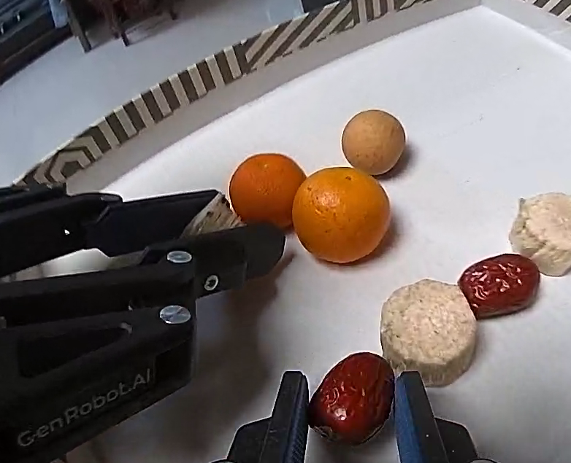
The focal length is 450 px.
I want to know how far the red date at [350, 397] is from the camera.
around 108 mm

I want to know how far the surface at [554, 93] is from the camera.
around 198 mm

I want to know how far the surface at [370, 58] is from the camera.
around 243 mm

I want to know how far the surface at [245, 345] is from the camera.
around 152 mm

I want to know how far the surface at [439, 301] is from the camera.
around 125 mm

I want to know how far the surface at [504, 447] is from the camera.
around 109 mm

